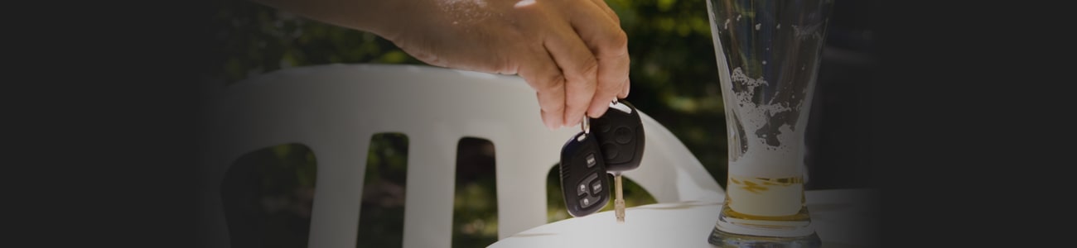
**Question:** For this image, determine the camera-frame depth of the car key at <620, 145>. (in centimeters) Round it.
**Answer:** About 103 cm from the camera.

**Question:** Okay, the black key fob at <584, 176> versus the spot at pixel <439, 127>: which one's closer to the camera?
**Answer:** The black key fob at <584, 176> is nearer.

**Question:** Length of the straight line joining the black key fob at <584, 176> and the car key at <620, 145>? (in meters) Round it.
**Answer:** It's about 0.03 m.

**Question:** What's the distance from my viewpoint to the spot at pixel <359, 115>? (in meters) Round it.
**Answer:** It's 1.27 m away.

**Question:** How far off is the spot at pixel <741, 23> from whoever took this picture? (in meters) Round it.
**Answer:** Its depth is about 0.86 m.

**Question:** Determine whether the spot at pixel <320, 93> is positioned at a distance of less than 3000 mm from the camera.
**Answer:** yes

